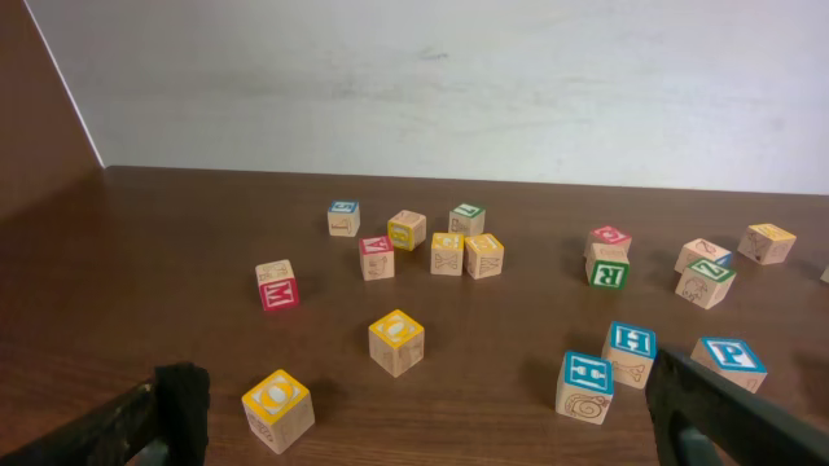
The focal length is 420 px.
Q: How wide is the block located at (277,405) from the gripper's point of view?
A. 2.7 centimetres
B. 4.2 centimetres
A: B
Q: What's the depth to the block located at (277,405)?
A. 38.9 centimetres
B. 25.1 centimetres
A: B
